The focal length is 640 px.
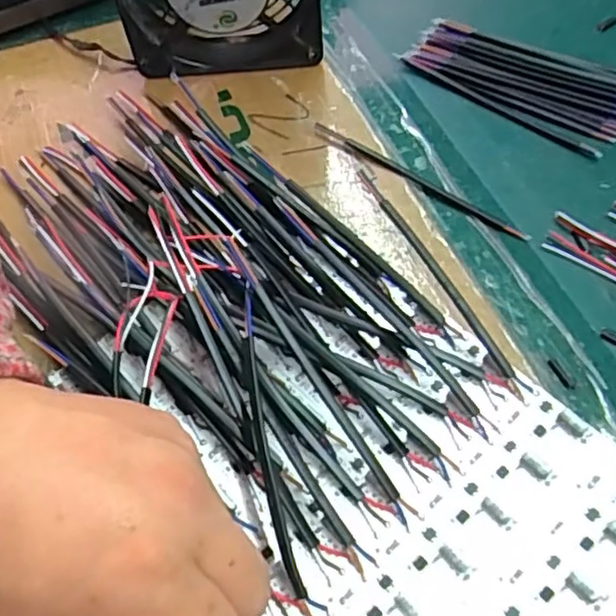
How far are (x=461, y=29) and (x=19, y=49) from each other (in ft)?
0.982

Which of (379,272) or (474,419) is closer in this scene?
(474,419)

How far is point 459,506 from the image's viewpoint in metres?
0.262

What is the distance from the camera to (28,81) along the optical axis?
42.6cm

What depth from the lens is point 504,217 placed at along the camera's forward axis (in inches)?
13.61

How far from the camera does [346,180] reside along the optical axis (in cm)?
36.1

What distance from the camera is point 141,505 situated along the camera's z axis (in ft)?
0.603

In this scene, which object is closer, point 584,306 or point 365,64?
point 584,306

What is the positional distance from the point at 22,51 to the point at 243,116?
6.77 inches

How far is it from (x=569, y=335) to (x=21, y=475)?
241 mm

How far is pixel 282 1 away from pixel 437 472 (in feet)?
1.032

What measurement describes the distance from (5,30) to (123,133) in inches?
5.72

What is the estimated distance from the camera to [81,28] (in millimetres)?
454

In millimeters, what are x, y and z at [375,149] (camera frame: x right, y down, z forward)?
(39, -91, 371)

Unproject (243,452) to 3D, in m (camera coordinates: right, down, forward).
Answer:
(-0.028, 0.062, 0.277)

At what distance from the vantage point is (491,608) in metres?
0.241

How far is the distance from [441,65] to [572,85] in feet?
0.266

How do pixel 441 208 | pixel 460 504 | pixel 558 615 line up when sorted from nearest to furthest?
pixel 558 615 → pixel 460 504 → pixel 441 208

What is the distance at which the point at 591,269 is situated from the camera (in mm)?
322

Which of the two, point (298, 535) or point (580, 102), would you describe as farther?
point (580, 102)

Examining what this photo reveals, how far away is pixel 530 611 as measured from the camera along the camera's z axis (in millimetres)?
239

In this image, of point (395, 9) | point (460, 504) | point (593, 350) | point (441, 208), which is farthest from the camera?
point (395, 9)

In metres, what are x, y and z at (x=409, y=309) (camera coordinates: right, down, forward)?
(0.049, 0.001, 0.311)
